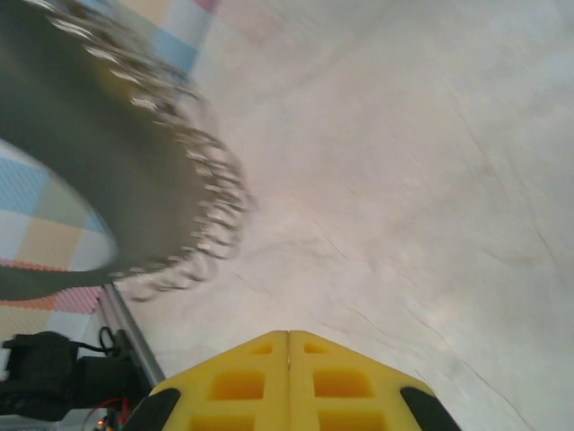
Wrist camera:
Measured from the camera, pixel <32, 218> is 0.647 m away.
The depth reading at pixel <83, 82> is 0.099 m.
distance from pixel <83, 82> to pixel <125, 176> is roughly 0.034 m
